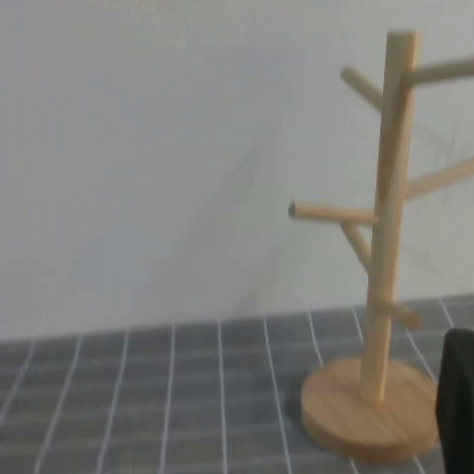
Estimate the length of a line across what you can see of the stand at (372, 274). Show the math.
True span ≈ 30.3 cm
Endpoints: (338, 452), (417, 40)
Span in pixels = sqrt((417 - 338)^2 + (452 - 40)^2) = 420 px
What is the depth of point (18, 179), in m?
0.57
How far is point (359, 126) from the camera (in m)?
0.58
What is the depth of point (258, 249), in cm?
63.1
